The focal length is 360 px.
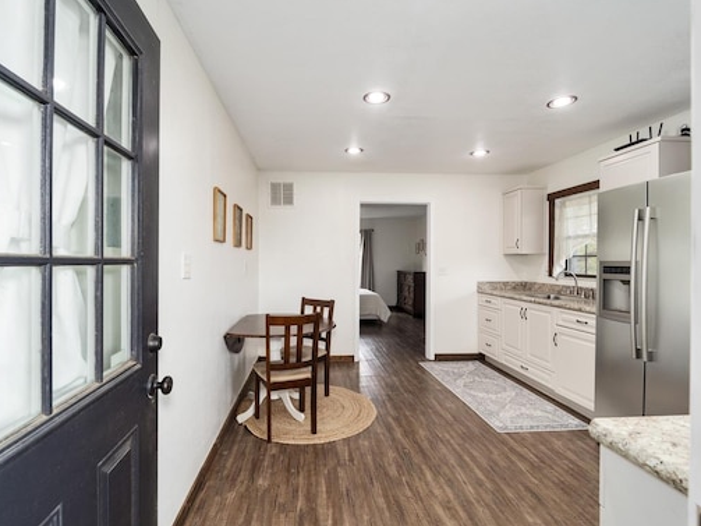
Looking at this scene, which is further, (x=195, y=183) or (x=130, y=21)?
(x=195, y=183)

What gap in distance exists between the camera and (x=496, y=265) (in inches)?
192

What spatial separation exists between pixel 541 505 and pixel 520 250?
312 cm

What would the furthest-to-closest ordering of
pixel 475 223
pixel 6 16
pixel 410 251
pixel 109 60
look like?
pixel 410 251 > pixel 475 223 > pixel 109 60 > pixel 6 16

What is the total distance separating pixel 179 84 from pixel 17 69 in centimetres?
120

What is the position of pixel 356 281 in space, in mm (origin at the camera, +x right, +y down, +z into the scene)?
(50, 238, 4633)

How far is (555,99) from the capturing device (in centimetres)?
266

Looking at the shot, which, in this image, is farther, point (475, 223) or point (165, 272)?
point (475, 223)

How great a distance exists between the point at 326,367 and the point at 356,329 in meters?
1.61

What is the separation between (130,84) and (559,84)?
2.54 meters

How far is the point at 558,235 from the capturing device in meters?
4.30

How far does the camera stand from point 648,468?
67cm

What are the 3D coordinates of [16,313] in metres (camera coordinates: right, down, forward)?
(-0.63, 0.09, 0.62)

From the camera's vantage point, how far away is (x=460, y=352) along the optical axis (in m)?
4.81

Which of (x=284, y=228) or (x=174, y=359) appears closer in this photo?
(x=174, y=359)

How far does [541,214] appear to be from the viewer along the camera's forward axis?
14.7 ft

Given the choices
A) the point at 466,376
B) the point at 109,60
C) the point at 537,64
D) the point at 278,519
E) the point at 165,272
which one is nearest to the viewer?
the point at 109,60

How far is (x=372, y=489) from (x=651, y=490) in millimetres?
1636

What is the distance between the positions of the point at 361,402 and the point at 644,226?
8.08 ft

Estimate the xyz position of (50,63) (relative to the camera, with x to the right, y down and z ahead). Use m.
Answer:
(-0.58, -0.38, 0.65)

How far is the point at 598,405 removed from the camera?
2769mm

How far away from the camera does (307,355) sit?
2847 mm

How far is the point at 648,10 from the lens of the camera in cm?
176
